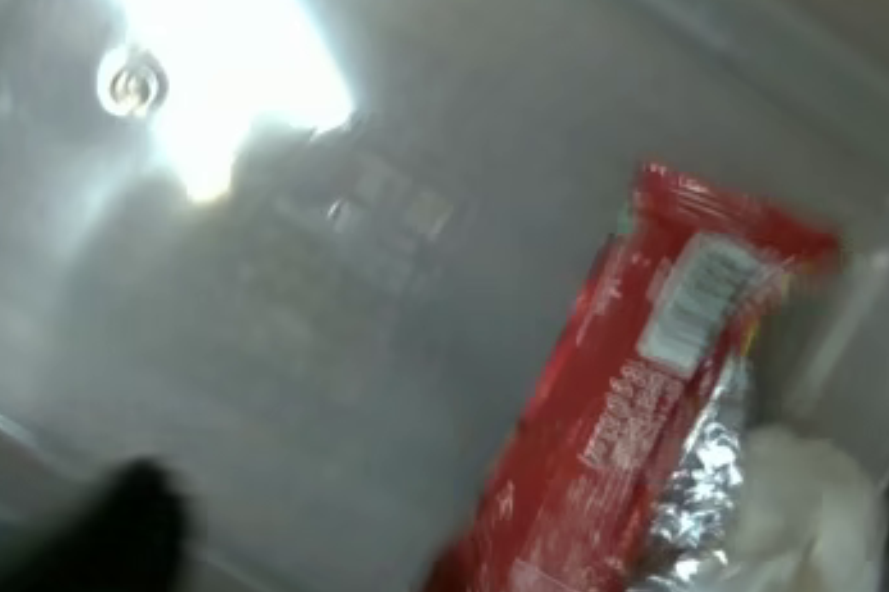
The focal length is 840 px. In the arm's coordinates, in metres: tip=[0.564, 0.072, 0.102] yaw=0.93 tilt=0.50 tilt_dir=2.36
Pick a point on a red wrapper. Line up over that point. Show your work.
Red wrapper: at (703, 254)
Going straight down, the gripper lands at: (498, 363)
Error right in the picture ≈ 0.045 m
Error up in the picture ≈ 0.026 m
Picture right, in the arm's axes = (cos(yaw), sin(yaw)) = (cos(0.93), sin(0.93)) = (0.598, 0.802)
Picture up, in the arm's axes = (-sin(yaw), cos(yaw)) = (-0.802, 0.598)
Move = error right · picture right + error up · picture up = 0.045 · (0.598, 0.802) + 0.026 · (-0.802, 0.598) = (0.006, 0.052) m
Goal = tip + move = (0.564, 0.072) + (0.006, 0.052) = (0.570, 0.124) m
Length of the move = √(0.006² + 0.052²) = 0.052 m
Lined up before the move (within 0.02 m)? 0.052 ≥ 0.02, so no
